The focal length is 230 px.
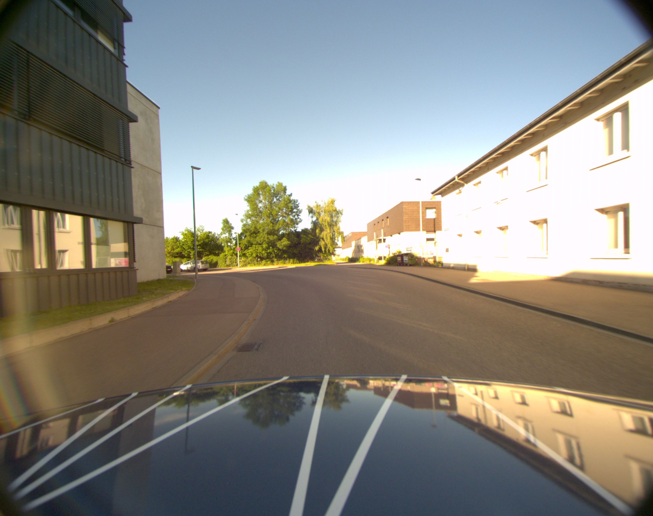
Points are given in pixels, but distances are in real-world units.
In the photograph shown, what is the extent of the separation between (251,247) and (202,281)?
22.4m

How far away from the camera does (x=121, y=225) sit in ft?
24.1

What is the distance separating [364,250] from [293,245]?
56.8ft

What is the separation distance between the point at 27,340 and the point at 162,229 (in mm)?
12830

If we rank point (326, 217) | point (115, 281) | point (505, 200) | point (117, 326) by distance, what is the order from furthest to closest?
point (326, 217), point (505, 200), point (115, 281), point (117, 326)

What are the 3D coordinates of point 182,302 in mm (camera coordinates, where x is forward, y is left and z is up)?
(8676, 5482, -1580)

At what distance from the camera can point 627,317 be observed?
16.6ft

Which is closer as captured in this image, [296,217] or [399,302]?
[399,302]

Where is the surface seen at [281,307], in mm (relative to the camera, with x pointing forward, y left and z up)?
(8079, 1624, -1631)

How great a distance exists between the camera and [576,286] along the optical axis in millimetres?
8323

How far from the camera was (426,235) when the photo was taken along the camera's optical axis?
27.5 meters

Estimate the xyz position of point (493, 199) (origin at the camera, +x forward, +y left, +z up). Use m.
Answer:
(12.71, -9.21, 3.37)

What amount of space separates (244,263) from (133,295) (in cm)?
3119

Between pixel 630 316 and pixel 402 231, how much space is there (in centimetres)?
2306

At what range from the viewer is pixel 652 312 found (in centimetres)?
525

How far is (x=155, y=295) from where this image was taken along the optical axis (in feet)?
28.1

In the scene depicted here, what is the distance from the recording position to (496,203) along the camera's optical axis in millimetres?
12474

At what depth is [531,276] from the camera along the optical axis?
10.3 metres

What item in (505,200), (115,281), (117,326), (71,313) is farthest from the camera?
(505,200)

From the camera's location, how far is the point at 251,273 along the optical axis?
24661 millimetres

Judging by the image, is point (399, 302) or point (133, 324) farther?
point (399, 302)

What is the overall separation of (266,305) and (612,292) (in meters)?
11.3

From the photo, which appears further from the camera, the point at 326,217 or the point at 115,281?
the point at 326,217
